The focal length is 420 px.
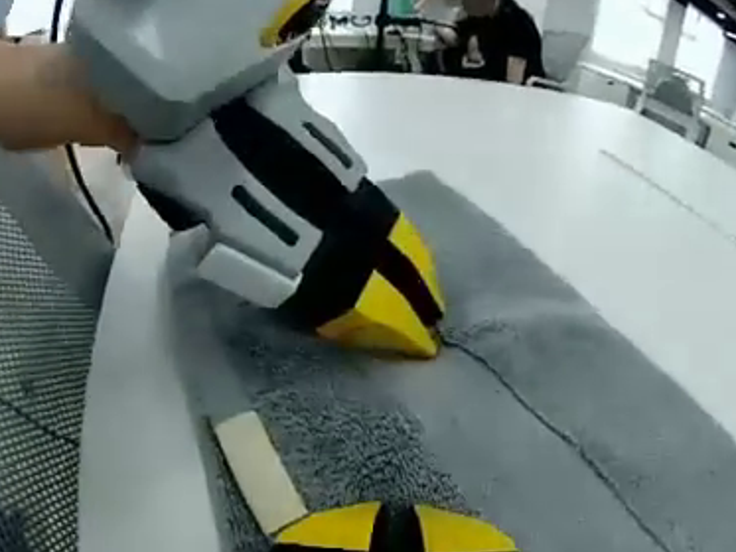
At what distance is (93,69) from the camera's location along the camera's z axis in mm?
82

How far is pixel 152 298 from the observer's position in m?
0.20

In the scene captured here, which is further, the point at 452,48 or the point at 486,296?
the point at 452,48

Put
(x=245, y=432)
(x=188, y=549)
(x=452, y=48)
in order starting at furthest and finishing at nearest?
(x=452, y=48)
(x=245, y=432)
(x=188, y=549)

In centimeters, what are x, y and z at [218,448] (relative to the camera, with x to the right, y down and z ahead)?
(-5.5, 6.1, 13.4)

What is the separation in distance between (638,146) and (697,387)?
60.9 centimetres

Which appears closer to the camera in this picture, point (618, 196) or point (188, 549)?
point (188, 549)

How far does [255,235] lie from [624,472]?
0.16m

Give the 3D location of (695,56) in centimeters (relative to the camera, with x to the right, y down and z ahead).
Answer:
(462.5, -334.7, 399.6)

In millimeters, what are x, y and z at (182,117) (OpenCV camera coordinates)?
(-51, -44, 101)

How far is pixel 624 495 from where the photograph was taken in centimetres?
11.3

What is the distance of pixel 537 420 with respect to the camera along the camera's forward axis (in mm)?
139

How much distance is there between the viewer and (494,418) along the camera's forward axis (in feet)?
0.46

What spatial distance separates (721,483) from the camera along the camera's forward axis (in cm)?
11.3

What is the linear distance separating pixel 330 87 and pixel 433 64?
1.78 meters

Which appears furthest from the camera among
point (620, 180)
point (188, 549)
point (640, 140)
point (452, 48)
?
point (452, 48)

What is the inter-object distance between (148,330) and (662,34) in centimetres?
683.7

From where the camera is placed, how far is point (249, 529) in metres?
0.11

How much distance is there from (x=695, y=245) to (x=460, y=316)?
0.30 metres

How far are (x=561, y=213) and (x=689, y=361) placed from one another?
0.17 meters

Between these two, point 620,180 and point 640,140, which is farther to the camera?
point 640,140

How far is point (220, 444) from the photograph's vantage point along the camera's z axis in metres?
0.13

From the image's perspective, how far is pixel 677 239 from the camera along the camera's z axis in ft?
1.03
